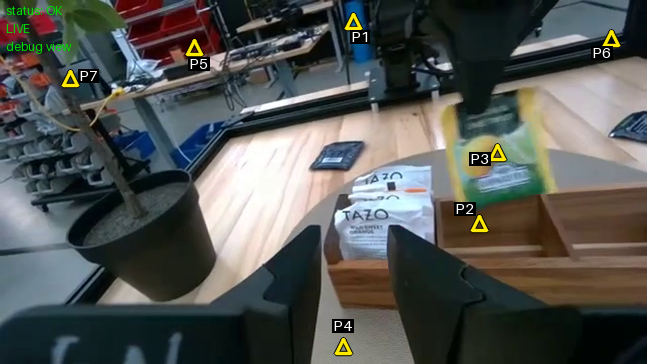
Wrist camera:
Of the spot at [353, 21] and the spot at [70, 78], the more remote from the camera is the spot at [353, 21].
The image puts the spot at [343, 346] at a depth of twenty-four centimetres.
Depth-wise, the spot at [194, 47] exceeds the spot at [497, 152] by three hundred sixty-five centimetres.
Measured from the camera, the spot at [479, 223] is twenty-seven centimetres away.
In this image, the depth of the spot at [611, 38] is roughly fifty-three centimetres.
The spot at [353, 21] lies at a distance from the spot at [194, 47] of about one hundred eighty-nine centimetres.
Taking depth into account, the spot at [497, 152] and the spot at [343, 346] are eighteen centimetres apart.
